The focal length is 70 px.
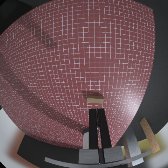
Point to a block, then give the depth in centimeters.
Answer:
(95, 99), 22.1 centimeters

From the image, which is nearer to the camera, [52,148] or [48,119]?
[48,119]

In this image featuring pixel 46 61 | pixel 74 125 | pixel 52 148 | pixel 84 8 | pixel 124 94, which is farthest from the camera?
pixel 52 148

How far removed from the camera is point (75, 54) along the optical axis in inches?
7.07

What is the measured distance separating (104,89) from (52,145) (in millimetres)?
900

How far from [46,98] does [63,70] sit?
135 mm

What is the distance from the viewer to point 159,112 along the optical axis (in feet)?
4.607

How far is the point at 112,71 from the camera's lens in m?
0.192

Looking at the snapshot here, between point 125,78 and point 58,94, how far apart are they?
0.218 metres

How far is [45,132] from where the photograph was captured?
1.436 feet

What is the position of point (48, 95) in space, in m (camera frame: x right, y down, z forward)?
(-0.131, 0.039, 0.249)

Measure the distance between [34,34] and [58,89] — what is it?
0.193 meters

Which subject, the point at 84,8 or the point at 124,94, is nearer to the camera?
the point at 84,8

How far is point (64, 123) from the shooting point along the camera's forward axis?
0.327m

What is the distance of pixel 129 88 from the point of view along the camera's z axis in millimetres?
211

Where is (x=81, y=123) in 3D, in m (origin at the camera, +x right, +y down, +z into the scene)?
(-0.018, 0.187, 0.315)

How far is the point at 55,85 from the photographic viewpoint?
0.226m

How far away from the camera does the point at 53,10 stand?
0.121 meters
